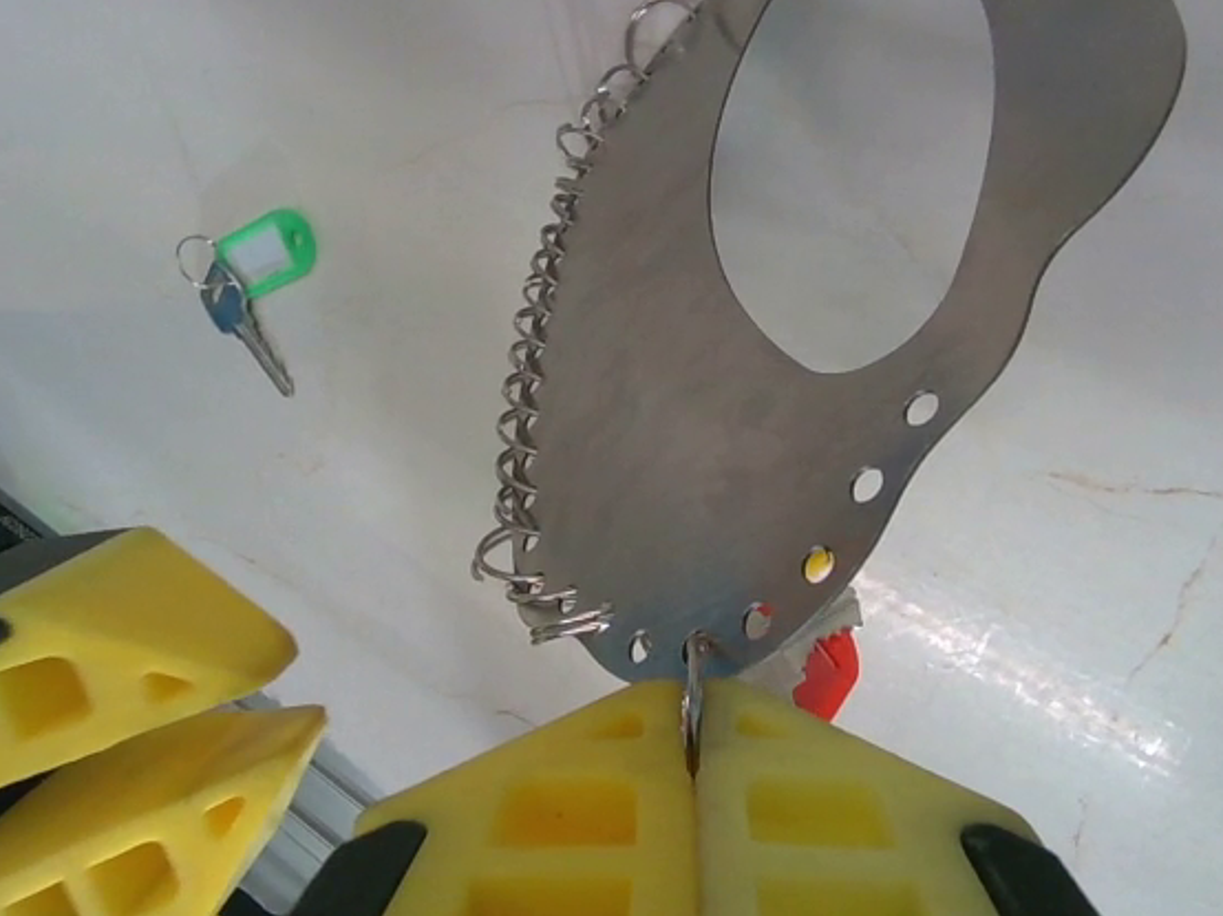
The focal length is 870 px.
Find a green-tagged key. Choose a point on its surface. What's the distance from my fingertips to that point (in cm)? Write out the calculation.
Where the fingertips would meet: pixel (694, 727), depth: about 9.4 cm
Green-tagged key: pixel (268, 252), depth: about 29.1 cm
Ahead = object depth - fingertip depth = 29.1 - 9.4 = 19.7 cm
Right of the fingertips: about -14.1 cm
Down from the fingertips: about -8.9 cm
Straight-line distance = sqrt(ahead^2 + right^2 + down^2) = sqrt(19.7^2 + (-14.1)^2 + (-8.9)^2) = 25.8 cm
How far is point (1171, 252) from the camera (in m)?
0.178
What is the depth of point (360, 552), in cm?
30.2
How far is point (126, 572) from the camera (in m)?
0.133
